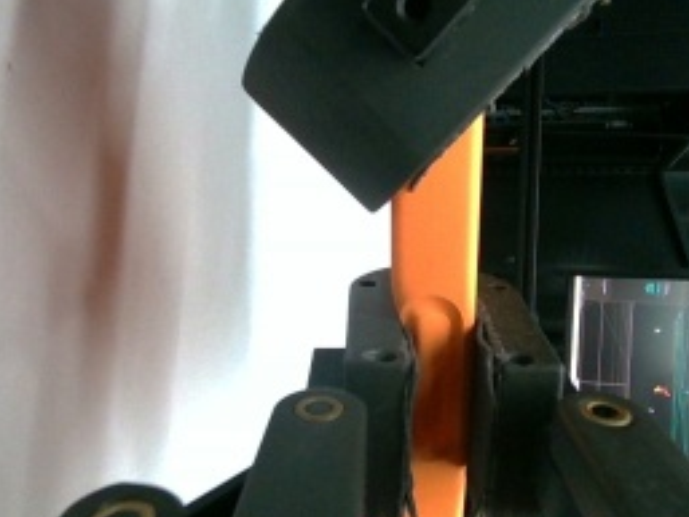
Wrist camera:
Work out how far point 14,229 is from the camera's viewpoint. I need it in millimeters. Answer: 113 millimeters.
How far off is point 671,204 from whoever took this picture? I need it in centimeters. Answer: 140.7 centimeters.
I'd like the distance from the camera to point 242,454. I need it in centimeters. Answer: 20.0 centimeters.
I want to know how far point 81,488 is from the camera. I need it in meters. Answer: 0.130 meters.
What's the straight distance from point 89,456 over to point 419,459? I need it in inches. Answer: 3.4 inches.
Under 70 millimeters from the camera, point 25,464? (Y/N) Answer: N.
